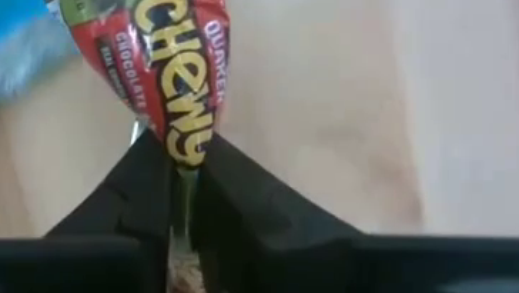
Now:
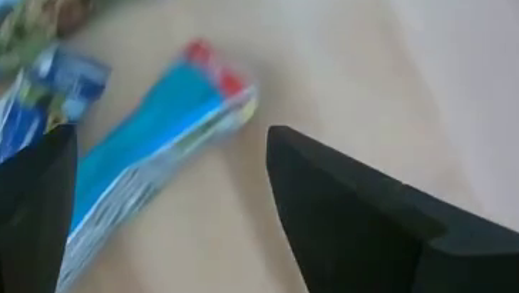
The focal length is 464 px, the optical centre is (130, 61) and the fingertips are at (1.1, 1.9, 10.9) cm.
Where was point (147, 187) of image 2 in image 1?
[43, 56]
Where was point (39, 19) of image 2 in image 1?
out of view
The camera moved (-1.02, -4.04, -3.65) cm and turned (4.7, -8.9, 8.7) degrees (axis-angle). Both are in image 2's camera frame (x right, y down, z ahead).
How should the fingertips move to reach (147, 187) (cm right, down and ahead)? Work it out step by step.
Same point in image 1: (43, 56)
Lens distortion: small
With the camera's turn undone = (43, 56) rotated by (-4.7, 8.9, -8.7) degrees = (119, 101)
Shift in y = 101 − 187 = -86 px
Pixels from centre = 101 − 61 = 40 px
Depth = (focal length × move down − pixels from centre × move ahead) ÷ shift = (464 × (-4.04) − 40 × (-3.65)) ÷ (-86) = (-1874.56 − (-146)) ÷ (-86) = -1728.56 ÷ (-86) = 20.1 cm
Right of the camera = (x − centre x) × depth ÷ focal length = (147 − 130) × 20.1 ÷ 464 = 0.7 cm
Down from the camera = (y − centre y) × depth ÷ focal length = (187 − 61) × 20.1 ÷ 464 = 5.5 cm
From the fingertips = (right, down, depth) − fingertips = (0.7, 5.5, 20.1) − (1.1, 1.9, 10.9) = (-0.4, 3.6, 9.2) cm
If I closed now, would that point be between the fingertips? no
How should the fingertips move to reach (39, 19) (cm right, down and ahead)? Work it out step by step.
Same point in image 1: out of view, so can't triangulate
Estimated depth ≈ 19.2 cm
Right of the camera = (x − centre x) × depth ÷ focal length = (39 − 130) × 19.2 ÷ 464 = -3.8 cm
Down from the camera = (y − centre y) × depth ÷ focal length = (19 − 61) × 19.2 ÷ 464 = -1.7 cm
From the fingertips = (right, down, depth) − fingertips = (-3.8, -1.7, 19.2) − (1.1, 1.9, 10.9) = (-4.9, -3.6, 8.3) cm
If I closed now, would that point be between the fingertips? no
